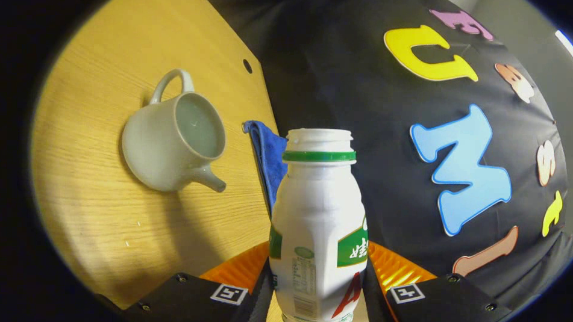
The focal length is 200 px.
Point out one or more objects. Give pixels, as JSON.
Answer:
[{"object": "wooden table", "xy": [93, 197]}, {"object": "pale teapot", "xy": [174, 139]}, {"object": "blue cloth", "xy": [264, 154]}, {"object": "white water bottle", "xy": [316, 221]}]

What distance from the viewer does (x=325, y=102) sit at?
1.616 ft

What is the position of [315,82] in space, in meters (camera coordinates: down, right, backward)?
(-0.259, 0.077, -0.508)

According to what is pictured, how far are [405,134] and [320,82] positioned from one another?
28.7 cm

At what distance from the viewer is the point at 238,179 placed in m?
0.329

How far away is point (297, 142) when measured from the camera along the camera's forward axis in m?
0.085

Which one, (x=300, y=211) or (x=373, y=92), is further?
(x=373, y=92)

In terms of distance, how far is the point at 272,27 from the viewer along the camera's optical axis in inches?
19.66

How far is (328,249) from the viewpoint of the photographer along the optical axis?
0.074 metres

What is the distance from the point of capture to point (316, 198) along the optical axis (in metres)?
0.079

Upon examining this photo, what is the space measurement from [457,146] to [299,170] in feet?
1.651

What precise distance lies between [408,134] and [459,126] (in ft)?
0.542

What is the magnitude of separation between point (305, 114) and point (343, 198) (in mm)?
466

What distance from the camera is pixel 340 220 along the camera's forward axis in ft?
0.250

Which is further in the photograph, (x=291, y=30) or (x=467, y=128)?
(x=291, y=30)

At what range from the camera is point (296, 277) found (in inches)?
3.13

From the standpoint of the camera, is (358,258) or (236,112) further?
(236,112)

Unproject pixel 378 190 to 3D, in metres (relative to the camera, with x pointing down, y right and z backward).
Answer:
(0.083, 0.221, -0.421)
